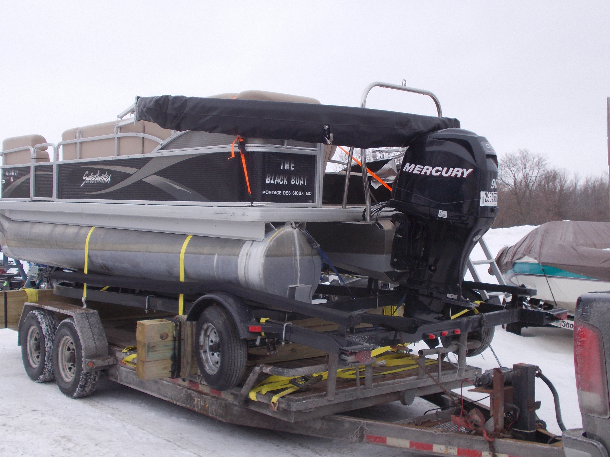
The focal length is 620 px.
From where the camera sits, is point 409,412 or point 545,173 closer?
point 409,412

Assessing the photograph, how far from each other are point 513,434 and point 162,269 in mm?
3226

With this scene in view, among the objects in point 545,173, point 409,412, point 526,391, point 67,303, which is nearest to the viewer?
point 526,391

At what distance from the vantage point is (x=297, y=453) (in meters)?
4.83

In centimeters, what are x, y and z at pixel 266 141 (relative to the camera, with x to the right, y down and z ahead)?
(-31, -70, 497)

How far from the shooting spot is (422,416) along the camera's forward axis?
15.4ft

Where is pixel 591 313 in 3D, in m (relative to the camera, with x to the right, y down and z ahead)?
(1.34, 0.40, 2.95)

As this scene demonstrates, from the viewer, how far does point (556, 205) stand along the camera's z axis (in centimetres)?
3250

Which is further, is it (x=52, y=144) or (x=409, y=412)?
(x=52, y=144)

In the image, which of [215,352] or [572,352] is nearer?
[215,352]

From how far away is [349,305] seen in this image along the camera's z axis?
5.21 meters

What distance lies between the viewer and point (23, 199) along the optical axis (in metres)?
8.14

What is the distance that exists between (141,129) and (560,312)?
4.23 metres

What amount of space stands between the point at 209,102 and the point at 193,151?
0.69 metres

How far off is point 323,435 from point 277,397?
1.71 ft

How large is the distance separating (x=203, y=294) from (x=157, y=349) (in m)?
0.59

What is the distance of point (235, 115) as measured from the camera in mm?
4712

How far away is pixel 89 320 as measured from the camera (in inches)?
253

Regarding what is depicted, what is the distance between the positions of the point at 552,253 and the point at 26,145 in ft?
25.5

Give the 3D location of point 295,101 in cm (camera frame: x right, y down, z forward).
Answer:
(-9, -112, 545)

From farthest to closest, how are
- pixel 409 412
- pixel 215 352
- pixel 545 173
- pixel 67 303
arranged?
pixel 545 173
pixel 67 303
pixel 409 412
pixel 215 352

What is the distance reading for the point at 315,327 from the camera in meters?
6.27

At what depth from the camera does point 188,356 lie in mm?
5217
